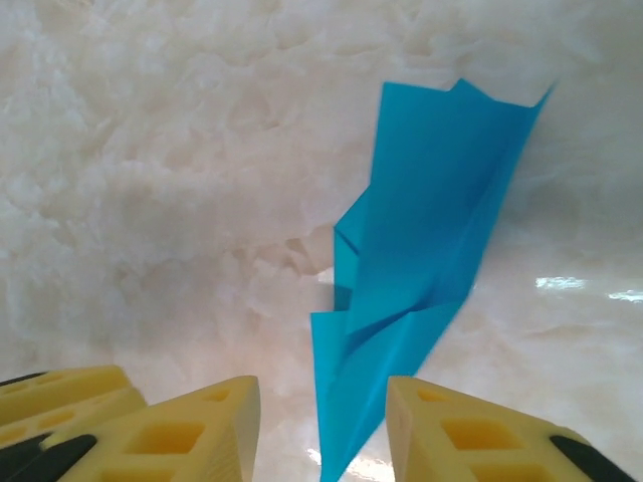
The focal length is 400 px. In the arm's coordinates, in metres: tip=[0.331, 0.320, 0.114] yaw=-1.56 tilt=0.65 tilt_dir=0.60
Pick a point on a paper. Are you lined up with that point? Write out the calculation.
Paper: at (412, 240)
Spot straight below the gripper: (404, 337)
Error right in the picture ≈ 0.003 m
Error up in the picture ≈ 0.045 m
Picture right, in the arm's axes = (cos(yaw), sin(yaw)) = (cos(-1.56), sin(-1.56)) = (0.011, -1.000)
Picture up, in the arm's axes = (-sin(yaw), cos(yaw)) = (1.000, 0.011)
Move = error right × picture right + error up × picture up = 0.003 × (0.011, -1.000) + 0.045 × (1.000, 0.011) = (0.045, -0.003) m
Target = tip + move = (0.331, 0.320) + (0.045, -0.003) = (0.376, 0.317) m
Length of the move = √(0.045² + (-0.003)²) = 0.045 m
Lined up (within 0.02 m)? 0.045 ≥ 0.02, so no
